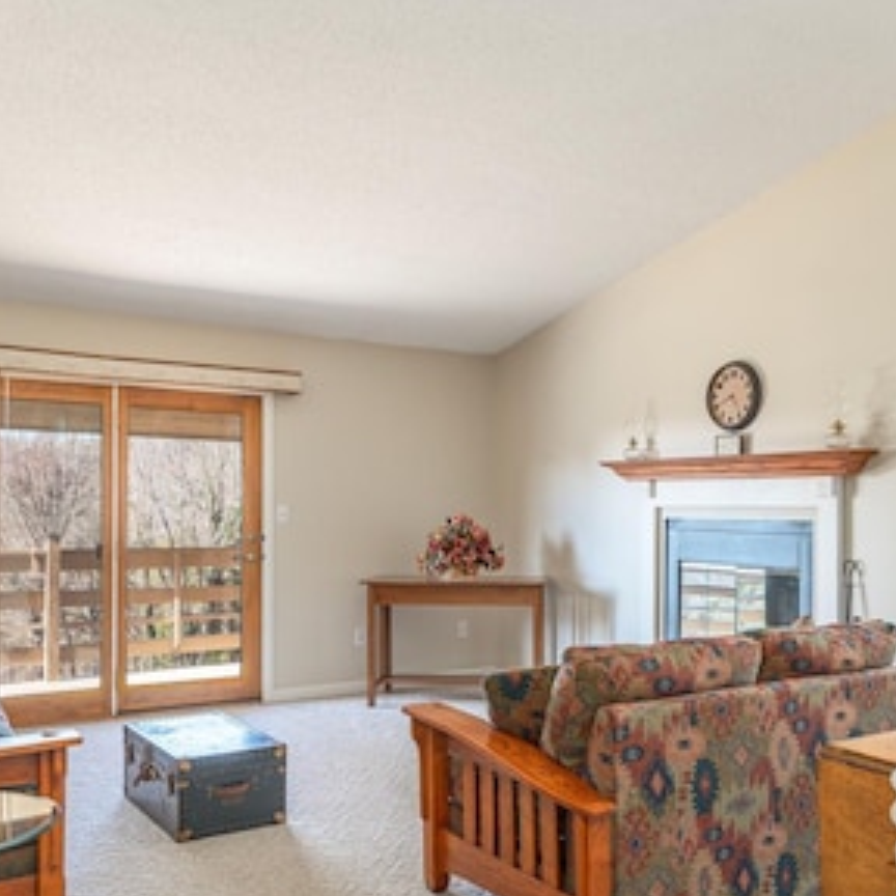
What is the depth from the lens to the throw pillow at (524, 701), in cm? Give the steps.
Edges: (537, 667), (537, 746)
Physical size parallel to the image plane ≈ 21.8 cm
Size in the image = 746 - 667 = 79 px
Focal length ≈ 1020 px
Depth = focal length × physical size / size in the image = 1020 × 21.8 / 79 = 281.5 cm
